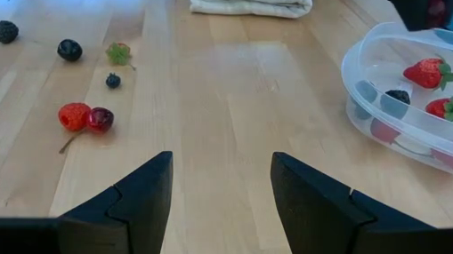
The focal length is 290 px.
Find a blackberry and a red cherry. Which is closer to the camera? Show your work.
Blackberry: at (68, 50), depth ~ 31.5 cm
Red cherry: at (101, 115), depth ~ 24.1 cm
Comparison: 24.1 < 31.5
Closer: red cherry
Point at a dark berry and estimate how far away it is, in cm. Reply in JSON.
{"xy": [8, 30], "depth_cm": 34.3}
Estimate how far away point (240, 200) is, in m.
0.207
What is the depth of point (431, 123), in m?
0.203
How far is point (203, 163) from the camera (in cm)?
23.0
